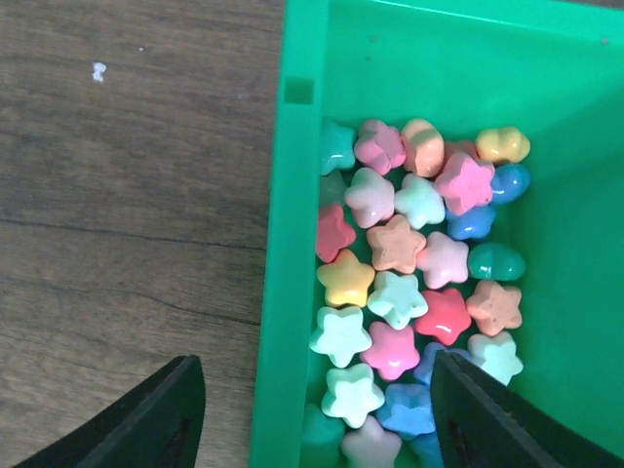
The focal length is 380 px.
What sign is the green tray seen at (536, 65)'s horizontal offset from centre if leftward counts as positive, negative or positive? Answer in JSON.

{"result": "negative"}

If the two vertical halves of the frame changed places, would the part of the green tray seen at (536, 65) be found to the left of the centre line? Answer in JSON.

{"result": "yes"}

